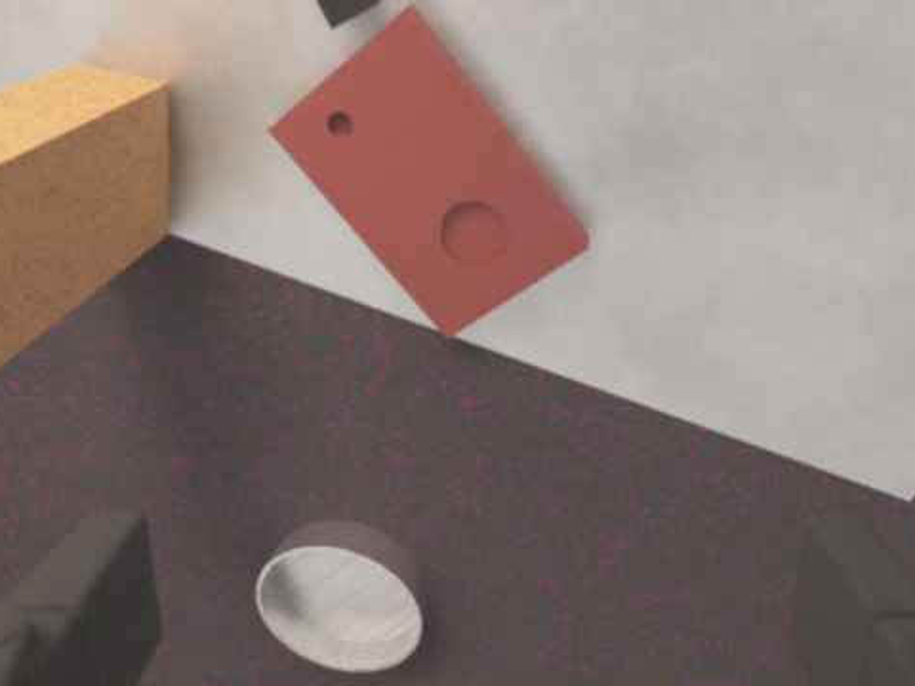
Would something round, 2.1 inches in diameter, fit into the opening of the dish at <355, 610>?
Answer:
yes
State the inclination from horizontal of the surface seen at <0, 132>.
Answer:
90°
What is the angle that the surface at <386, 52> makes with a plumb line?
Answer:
90°
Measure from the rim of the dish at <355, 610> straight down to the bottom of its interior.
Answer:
0.6 inches
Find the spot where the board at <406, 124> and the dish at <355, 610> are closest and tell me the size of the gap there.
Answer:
4.6 inches
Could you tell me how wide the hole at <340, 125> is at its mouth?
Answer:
0.4 inches
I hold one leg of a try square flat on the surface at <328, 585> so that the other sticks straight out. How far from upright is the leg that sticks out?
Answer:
0°
